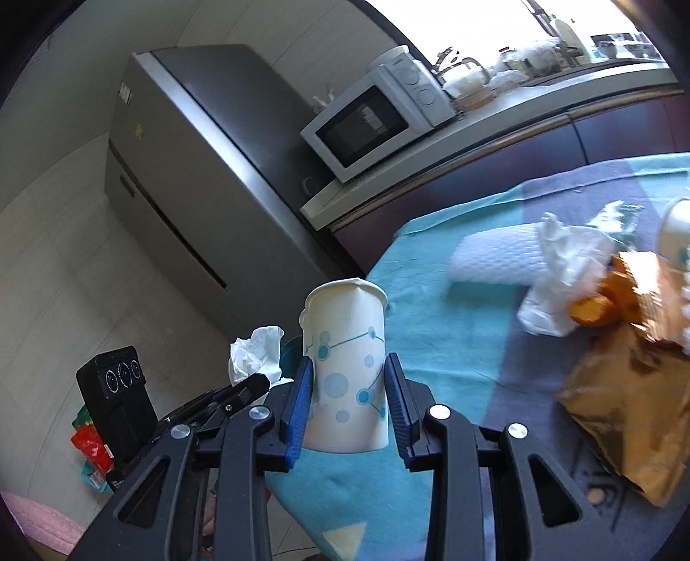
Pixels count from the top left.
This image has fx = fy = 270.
range the table seen at (431, 328) to the white paper cup seen at (345, 345) (inches) = 5.6
distance from camera to the white paper cup seen at (345, 345) (inches) = 4.4
closer one (the table seen at (431, 328), point (251, 309)) = table seen at (431, 328)
the fridge seen at (194, 164) distance from the white foam sleeve seen at (492, 255) (inches) = 32.0
less depth (the white foam sleeve seen at (492, 255) vs the fridge seen at (194, 164)) = white foam sleeve
